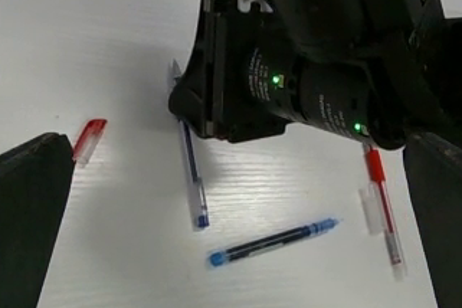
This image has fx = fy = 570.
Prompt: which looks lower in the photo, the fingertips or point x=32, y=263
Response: Point x=32, y=263

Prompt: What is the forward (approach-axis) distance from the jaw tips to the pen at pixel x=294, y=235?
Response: ~0.10 meters

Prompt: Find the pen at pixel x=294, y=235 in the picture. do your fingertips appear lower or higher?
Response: Higher

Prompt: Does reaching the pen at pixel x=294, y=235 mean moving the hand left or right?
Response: Right

